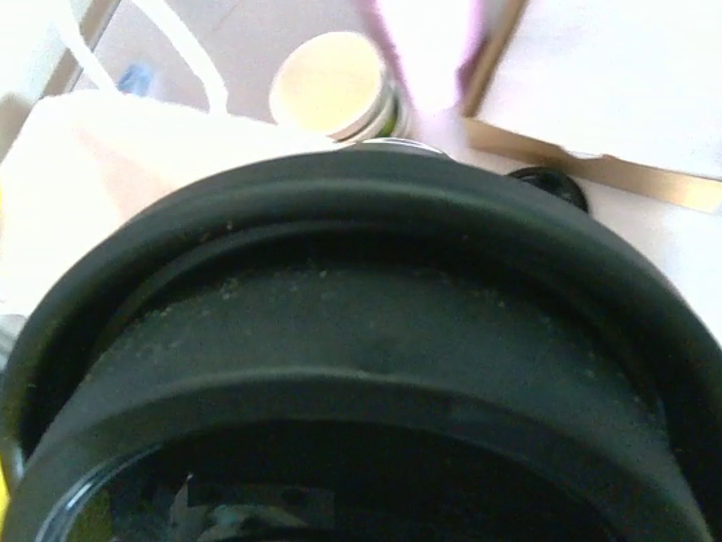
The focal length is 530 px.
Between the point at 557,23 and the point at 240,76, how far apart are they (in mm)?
349

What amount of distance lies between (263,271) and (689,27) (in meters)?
0.507

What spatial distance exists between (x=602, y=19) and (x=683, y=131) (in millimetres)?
128

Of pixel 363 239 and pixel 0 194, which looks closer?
pixel 363 239

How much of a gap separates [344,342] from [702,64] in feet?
1.618

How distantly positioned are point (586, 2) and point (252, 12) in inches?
15.02

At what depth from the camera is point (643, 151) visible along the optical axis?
0.416 metres

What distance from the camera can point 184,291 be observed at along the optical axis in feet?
0.212

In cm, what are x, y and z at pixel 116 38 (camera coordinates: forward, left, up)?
(70.3, 33.4, 31.9)

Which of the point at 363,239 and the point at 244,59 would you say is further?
the point at 244,59

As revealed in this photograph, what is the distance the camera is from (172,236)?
6.2 cm

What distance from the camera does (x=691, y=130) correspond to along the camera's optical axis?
410mm

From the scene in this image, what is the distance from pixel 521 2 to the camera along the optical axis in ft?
1.597

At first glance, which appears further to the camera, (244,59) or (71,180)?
(244,59)

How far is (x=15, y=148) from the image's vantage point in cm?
29.9

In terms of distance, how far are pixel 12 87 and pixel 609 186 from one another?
77.0cm

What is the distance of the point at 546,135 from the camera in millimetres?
443

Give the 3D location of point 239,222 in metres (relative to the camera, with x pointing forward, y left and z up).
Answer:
(0.062, 0.014, 0.006)

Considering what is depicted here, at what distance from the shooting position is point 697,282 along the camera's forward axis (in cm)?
41.0

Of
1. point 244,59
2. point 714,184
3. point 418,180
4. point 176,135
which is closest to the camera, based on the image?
point 418,180

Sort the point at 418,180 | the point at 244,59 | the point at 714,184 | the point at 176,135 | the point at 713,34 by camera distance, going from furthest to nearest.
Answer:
the point at 244,59 → the point at 713,34 → the point at 714,184 → the point at 176,135 → the point at 418,180

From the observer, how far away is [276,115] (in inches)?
15.49

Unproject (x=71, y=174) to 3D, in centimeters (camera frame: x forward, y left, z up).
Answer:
(28.8, 16.2, 5.4)
